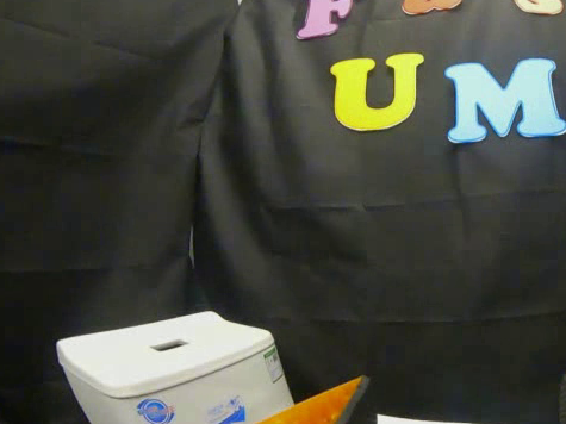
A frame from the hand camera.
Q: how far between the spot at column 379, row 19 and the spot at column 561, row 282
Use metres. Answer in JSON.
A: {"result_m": 1.218}
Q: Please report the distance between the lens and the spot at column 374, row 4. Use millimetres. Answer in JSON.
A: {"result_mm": 1305}
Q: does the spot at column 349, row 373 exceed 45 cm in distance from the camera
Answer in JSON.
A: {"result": true}
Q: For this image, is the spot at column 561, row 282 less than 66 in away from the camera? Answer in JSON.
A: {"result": true}
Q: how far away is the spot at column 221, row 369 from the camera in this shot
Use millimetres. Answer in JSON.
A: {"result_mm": 508}
